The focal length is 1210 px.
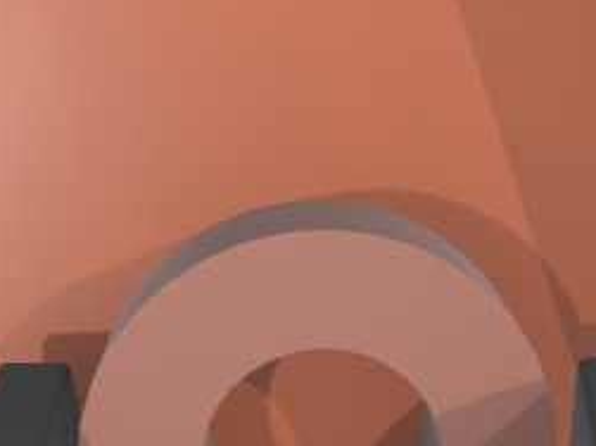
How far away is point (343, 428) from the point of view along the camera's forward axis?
7.08 inches

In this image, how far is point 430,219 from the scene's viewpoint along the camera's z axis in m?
0.173

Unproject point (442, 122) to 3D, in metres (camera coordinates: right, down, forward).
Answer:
(0.020, -0.014, 0.170)

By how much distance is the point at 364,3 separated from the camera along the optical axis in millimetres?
166

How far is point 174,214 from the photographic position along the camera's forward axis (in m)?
0.172

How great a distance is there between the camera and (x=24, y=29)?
166mm

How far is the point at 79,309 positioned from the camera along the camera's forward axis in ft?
0.573

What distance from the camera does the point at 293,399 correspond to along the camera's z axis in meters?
0.179

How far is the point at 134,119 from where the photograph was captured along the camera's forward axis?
0.555 feet

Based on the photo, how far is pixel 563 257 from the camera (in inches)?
6.89
